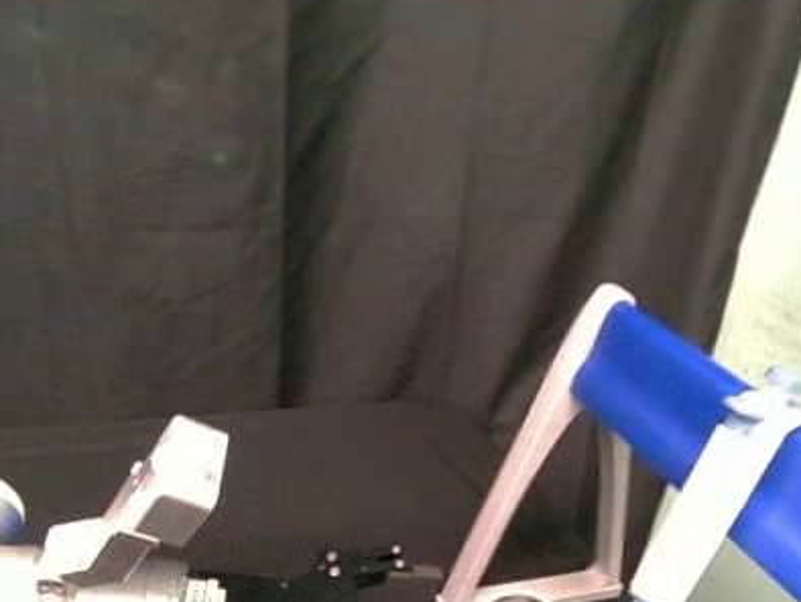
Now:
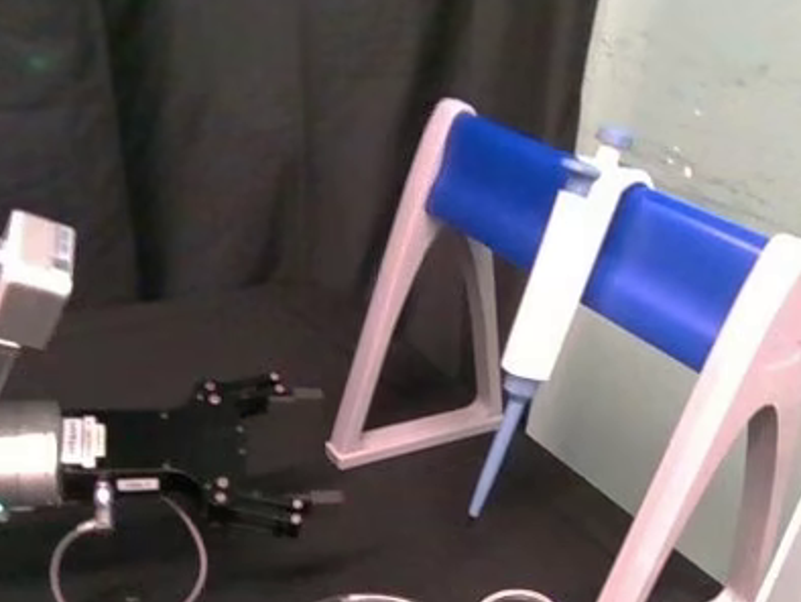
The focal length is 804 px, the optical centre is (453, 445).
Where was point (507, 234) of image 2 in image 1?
[653, 440]
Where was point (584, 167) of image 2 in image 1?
[748, 410]
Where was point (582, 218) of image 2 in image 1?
[739, 457]
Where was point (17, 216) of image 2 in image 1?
[178, 422]
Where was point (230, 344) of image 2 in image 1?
[356, 465]
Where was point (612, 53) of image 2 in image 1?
[777, 214]
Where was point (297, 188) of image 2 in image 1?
[442, 315]
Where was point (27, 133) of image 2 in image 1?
[200, 251]
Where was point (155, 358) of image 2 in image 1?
[283, 473]
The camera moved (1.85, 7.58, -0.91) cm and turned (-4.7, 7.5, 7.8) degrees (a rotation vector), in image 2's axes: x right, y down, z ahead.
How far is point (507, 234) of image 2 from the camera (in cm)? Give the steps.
In image 1: (653, 440)
Lens distortion: small
Corrected for the turn = (653, 440) rotated by (4.7, -7.5, -7.8) degrees = (538, 355)
Parallax in y = 355 - 234 = 121 px
Pixels from centre = 355 - 445 = -90 px
Depth = (focal length · move down - pixels from centre · move ahead) / parallax = (804 · 7.58 - (-90) · (-0.91)) / 121 = (6094.32 - 81.9) / 121 = 6012.42 / 121 = 49.7 cm
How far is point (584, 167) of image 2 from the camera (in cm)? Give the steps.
In image 1: (748, 410)
Lens distortion: small
Corrected for the turn = (748, 410) rotated by (4.7, -7.5, -7.8) degrees = (624, 315)
Parallax in y = 315 - 167 = 148 px
Pixels from centre = 315 - 445 = -130 px
Depth = (focal length · move down - pixels from centre · move ahead) / parallax = (804 · 7.58 - (-130) · (-0.91)) / 148 = (6094.32 - 118.3) / 148 = 5976.02 / 148 = 40.4 cm
